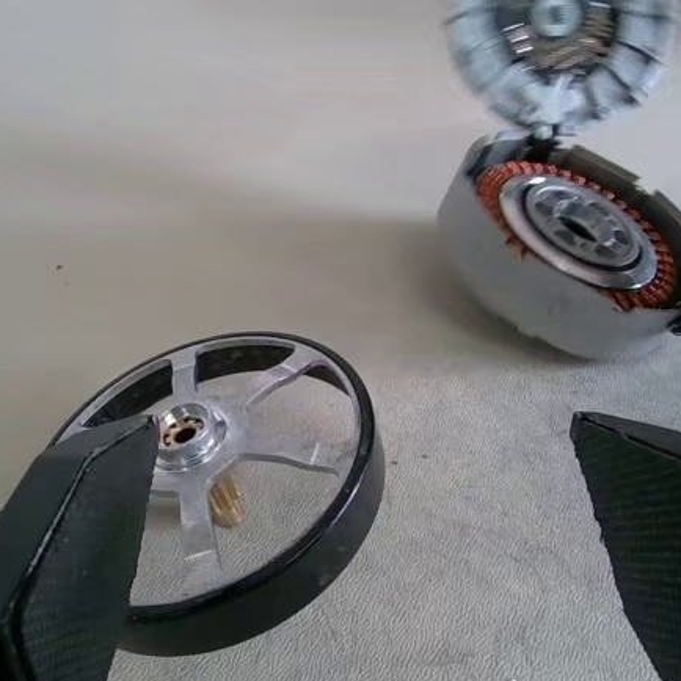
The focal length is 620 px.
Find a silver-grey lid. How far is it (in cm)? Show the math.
Position in the image: (556, 63)
Endpoints: (458, 68), (662, 68)
Size in pixels = 662 - 458 = 204 px
True size ≈ 6.4 cm
Depth = focal length × true size / size in pixels = 620 × 6.4 / 204 = 19.5 cm
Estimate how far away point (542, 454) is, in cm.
16.4
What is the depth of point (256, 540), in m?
0.139
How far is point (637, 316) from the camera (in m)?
0.181
